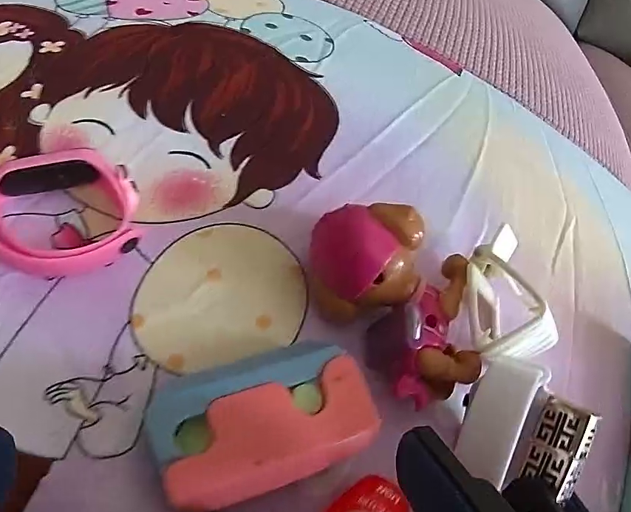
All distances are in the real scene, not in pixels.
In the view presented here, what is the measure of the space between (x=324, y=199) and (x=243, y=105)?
0.205ft

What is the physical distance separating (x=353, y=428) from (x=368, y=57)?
0.229m

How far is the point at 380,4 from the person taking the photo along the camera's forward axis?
0.356 meters

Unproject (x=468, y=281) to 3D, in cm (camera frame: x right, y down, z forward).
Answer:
(5.8, 0.8, 16.5)

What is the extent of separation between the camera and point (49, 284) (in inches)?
5.57

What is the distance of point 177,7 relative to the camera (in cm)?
24.4

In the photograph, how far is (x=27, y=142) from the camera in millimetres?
164

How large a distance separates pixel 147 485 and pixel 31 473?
0.037 meters

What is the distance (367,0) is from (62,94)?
0.924 ft

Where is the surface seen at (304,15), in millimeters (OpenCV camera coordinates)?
(1, -166, 284)

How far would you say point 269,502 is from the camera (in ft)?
0.424

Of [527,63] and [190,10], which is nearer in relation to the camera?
[190,10]

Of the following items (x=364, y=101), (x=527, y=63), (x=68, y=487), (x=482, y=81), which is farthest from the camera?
(x=527, y=63)

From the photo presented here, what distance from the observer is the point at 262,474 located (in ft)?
0.385

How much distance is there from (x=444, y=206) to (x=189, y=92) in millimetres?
134

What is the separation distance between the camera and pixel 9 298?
133 millimetres

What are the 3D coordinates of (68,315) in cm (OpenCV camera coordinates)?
(-8.4, 2.0, 13.9)

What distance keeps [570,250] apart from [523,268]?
53 millimetres

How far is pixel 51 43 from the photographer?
196 millimetres

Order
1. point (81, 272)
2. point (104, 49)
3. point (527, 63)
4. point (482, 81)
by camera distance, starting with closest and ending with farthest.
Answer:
1. point (81, 272)
2. point (104, 49)
3. point (482, 81)
4. point (527, 63)

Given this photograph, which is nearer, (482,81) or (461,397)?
(461,397)

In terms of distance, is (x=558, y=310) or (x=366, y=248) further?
(x=558, y=310)

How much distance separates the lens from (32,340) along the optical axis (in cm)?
12.9
